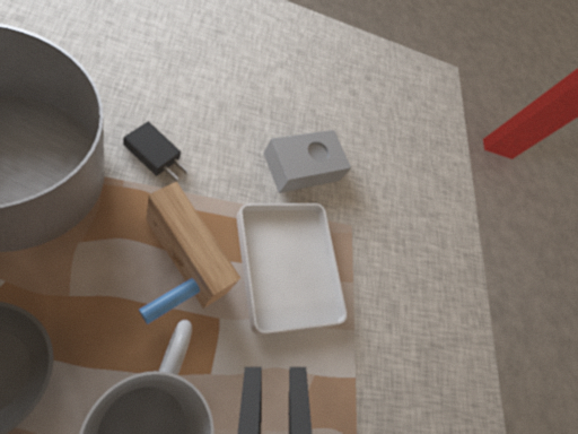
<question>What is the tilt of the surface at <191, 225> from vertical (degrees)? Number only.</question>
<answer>90</answer>
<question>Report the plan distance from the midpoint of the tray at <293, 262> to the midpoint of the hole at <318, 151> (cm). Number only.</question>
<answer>12.3</answer>
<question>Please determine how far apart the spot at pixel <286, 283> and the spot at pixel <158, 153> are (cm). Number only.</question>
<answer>17.0</answer>
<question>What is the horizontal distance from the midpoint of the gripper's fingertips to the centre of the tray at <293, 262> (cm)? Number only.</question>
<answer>14.6</answer>
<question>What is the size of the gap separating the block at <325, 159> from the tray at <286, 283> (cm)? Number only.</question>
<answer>1.9</answer>
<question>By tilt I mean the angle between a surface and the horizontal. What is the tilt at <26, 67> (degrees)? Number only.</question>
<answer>89</answer>
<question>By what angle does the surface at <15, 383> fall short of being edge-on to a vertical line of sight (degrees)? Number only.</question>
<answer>90</answer>
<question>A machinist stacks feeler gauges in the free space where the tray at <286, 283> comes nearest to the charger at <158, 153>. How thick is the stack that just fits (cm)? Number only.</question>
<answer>6.1</answer>
